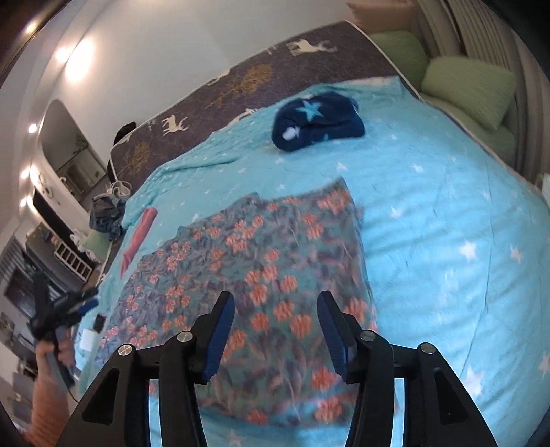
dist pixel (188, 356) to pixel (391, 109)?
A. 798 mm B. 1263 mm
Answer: A. 798 mm
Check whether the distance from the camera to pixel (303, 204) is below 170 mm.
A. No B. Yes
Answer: A. No
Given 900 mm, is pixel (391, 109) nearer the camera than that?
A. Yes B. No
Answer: A. Yes
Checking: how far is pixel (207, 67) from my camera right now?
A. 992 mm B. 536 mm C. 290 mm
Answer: A. 992 mm
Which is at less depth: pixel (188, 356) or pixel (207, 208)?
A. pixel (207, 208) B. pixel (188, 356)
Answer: B. pixel (188, 356)
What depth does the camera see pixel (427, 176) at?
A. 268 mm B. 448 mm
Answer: A. 268 mm
